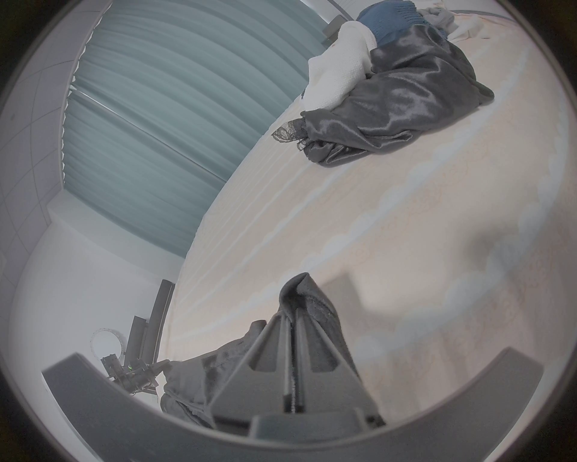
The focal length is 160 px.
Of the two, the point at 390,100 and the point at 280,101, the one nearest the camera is the point at 390,100.
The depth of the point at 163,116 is 929 mm.
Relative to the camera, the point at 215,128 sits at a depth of 1135 mm.
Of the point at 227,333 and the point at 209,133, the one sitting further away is the point at 209,133.
